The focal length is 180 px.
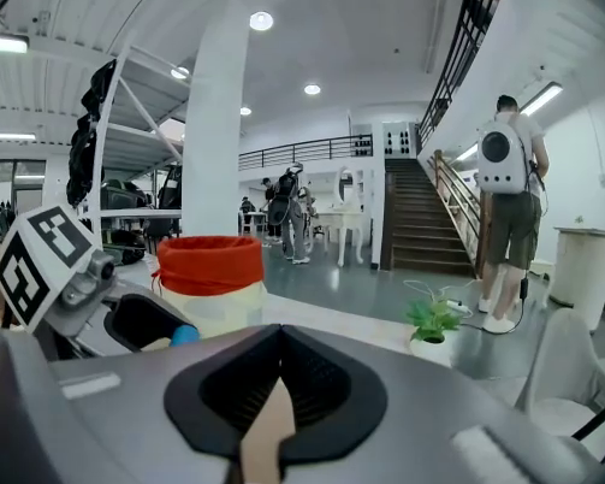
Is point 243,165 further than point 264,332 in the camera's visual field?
Yes

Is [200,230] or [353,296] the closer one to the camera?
[200,230]

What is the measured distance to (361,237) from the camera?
8.820ft

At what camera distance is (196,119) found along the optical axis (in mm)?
770

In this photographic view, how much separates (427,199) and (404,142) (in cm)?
434.1

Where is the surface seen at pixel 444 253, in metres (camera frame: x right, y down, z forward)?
(2.139, 0.184, 2.403)

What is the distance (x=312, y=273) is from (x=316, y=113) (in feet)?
20.90

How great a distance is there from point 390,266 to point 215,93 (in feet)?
8.47

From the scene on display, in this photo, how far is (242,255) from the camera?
0.25 m

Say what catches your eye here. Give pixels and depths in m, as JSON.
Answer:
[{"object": "blue block", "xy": [184, 335], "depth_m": 0.157}, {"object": "container", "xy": [208, 265], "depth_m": 0.222}]

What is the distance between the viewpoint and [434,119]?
11.620 ft

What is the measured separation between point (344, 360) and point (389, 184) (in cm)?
253.4

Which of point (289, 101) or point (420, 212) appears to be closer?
point (420, 212)

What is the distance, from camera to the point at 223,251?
23.2cm

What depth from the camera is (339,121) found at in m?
5.95

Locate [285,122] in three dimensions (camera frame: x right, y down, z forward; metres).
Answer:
(-0.575, -4.654, 6.230)

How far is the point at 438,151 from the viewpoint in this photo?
11.354 ft

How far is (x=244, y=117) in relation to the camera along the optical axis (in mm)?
6270
